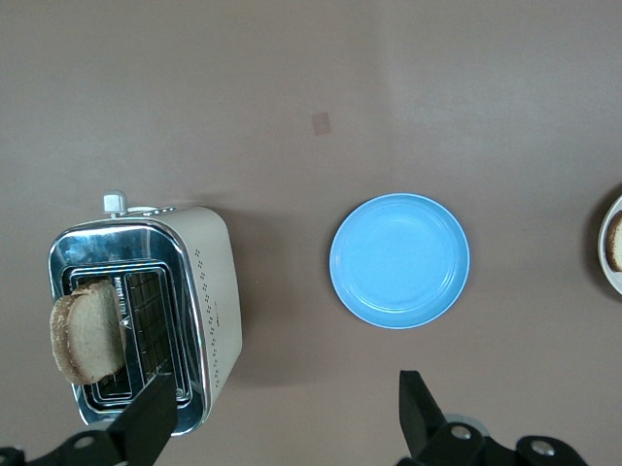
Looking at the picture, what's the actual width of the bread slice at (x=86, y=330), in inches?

That'd be about 2.7 in.

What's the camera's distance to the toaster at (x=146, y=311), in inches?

The toaster at (x=146, y=311) sits about 16.5 in away.

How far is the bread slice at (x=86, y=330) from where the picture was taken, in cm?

Somewhere near 37.1 cm.

